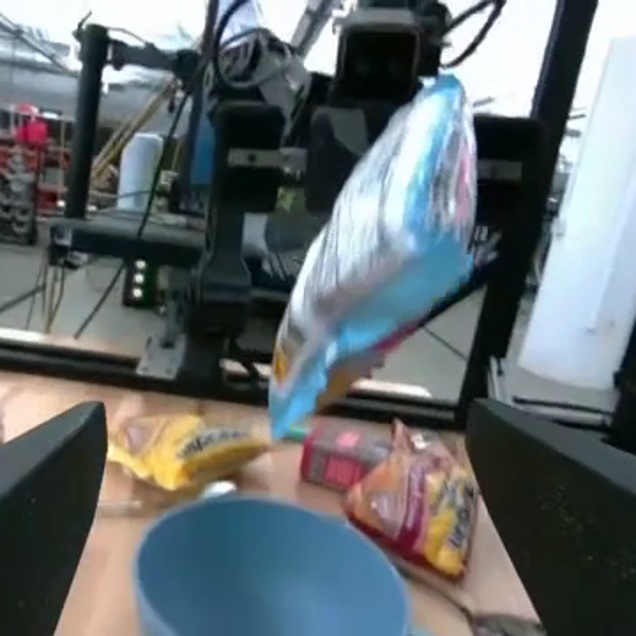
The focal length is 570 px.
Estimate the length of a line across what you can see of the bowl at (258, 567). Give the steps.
Physical size ≈ 14.7 cm
Edges: (135, 566), (391, 566)
Apparent size = 391 − 135 = 256 px
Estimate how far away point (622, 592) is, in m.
0.07
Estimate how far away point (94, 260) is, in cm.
125.6
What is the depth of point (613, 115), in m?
3.91
